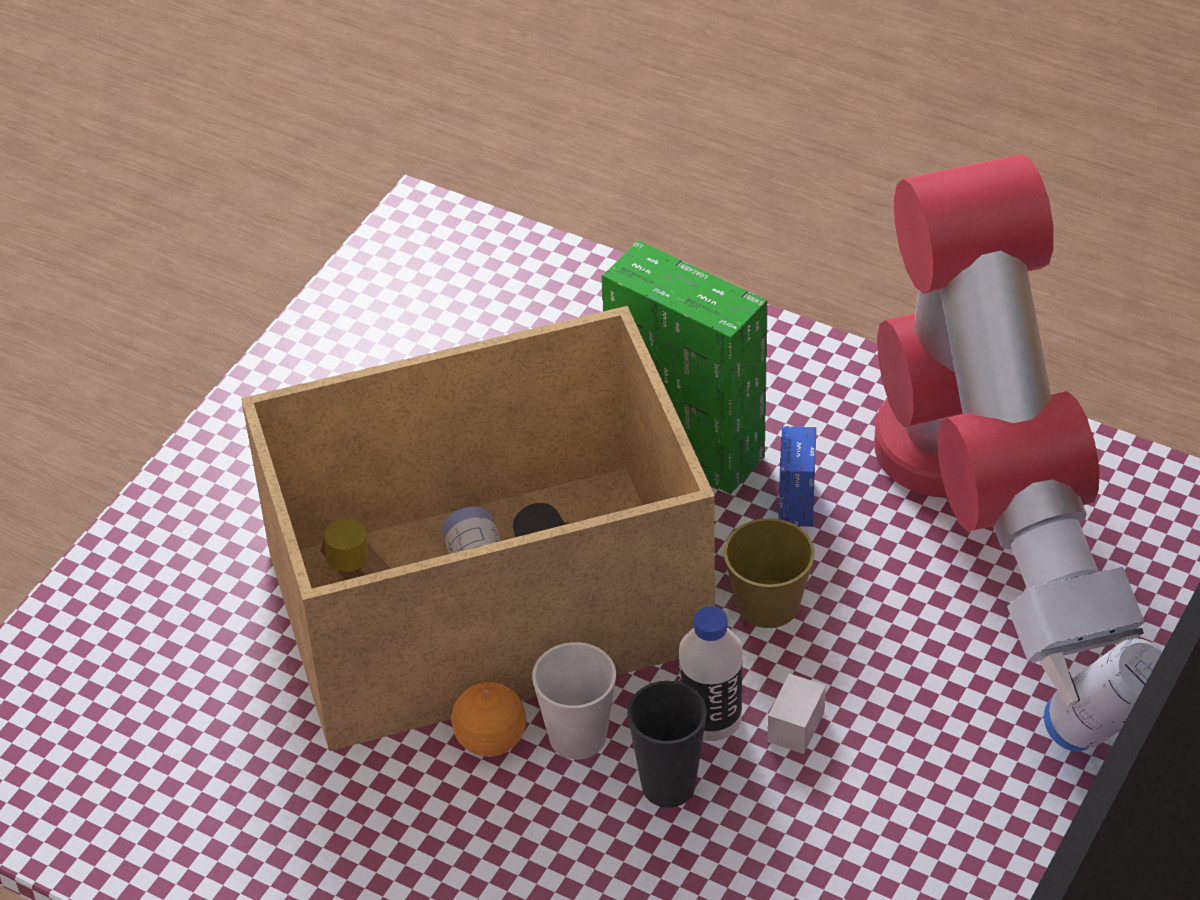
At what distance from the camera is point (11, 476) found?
4.111 meters

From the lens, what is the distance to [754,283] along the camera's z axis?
4.344 m

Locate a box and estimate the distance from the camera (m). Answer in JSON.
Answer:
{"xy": [700, 354], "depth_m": 2.655}

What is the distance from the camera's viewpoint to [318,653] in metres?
2.465

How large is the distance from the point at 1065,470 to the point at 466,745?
1.973 feet

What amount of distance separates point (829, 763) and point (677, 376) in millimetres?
418

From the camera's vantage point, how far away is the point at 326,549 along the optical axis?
2.619 m

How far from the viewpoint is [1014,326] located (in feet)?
8.221

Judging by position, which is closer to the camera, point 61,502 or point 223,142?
point 61,502

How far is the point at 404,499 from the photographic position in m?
2.731

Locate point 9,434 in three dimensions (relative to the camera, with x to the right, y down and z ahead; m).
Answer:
(-0.895, -0.023, 4.170)

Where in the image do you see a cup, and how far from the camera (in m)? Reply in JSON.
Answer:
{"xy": [768, 570], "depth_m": 2.682}

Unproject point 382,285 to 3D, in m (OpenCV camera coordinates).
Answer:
(-0.237, -0.179, 2.998)

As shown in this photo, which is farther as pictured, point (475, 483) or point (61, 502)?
point (61, 502)

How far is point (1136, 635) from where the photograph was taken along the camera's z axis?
8.159ft

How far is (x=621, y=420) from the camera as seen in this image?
9.006 ft

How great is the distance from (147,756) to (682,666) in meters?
0.510

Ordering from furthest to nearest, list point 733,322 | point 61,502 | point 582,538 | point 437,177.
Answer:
point 437,177 > point 61,502 > point 733,322 > point 582,538

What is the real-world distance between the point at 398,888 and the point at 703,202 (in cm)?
219.4
